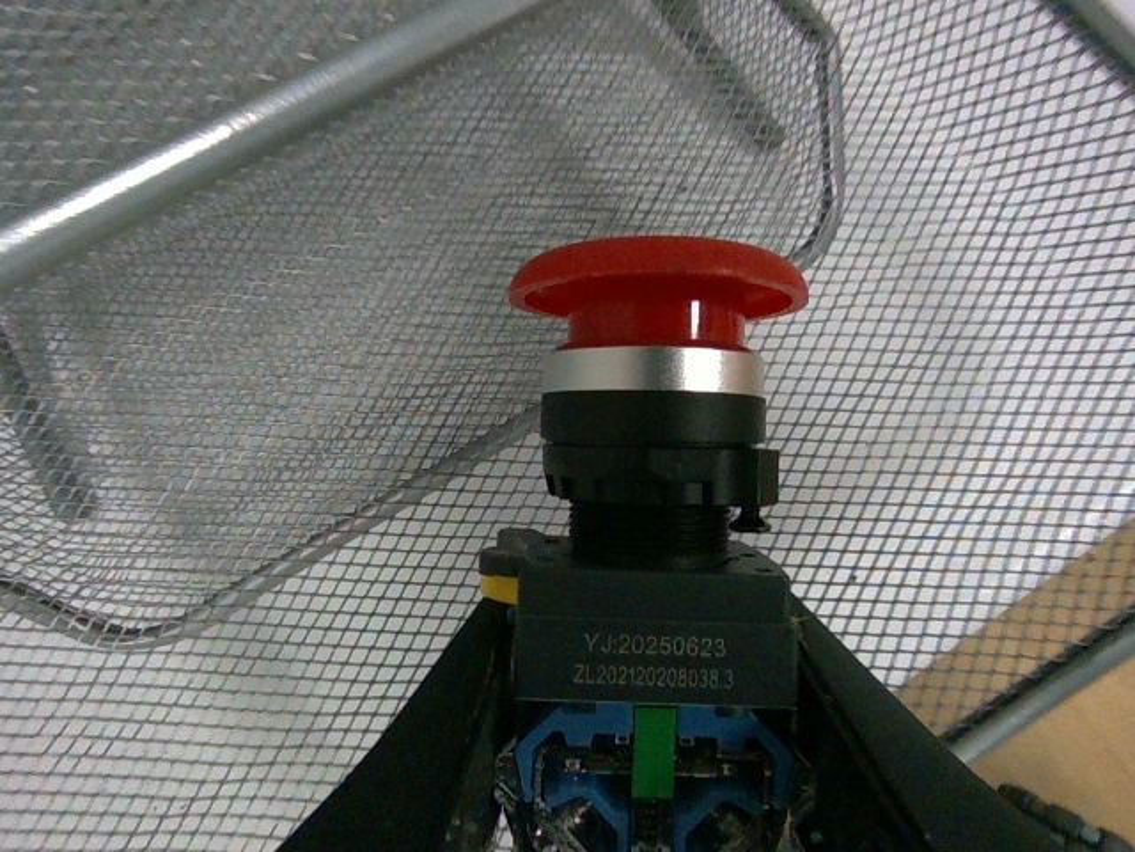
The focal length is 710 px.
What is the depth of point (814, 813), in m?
0.08
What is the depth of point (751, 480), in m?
0.08
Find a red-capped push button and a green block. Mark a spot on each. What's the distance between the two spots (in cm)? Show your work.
Red-capped push button: at (628, 291), depth ≈ 8.0 cm
Green block: at (657, 723), depth ≈ 7.7 cm
Offset in the image plane ≈ 4.8 cm
Depth offset = 8.0 − 7.7 = 0.3 cm
Distance = √(offset in the image plane² + depth offset²) = √(4.8² + 0.3²) = 4.8 cm
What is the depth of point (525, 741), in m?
0.08
